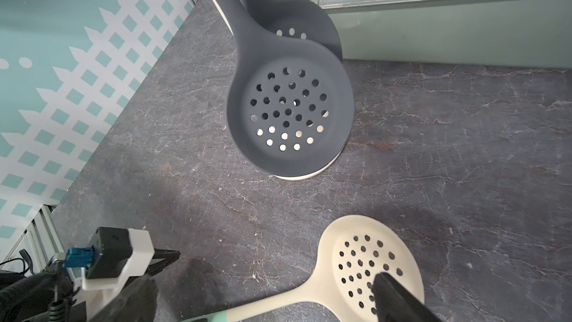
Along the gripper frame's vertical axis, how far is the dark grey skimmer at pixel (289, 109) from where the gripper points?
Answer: The TCP, moving up or down in the end effector's frame to center on the dark grey skimmer at pixel (289, 109), needs to go 1.6 in up.
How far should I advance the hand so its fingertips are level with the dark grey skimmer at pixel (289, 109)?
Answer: Moving straight along its axis, the tool tip reaches the level of the dark grey skimmer at pixel (289, 109) after 5.1 in.
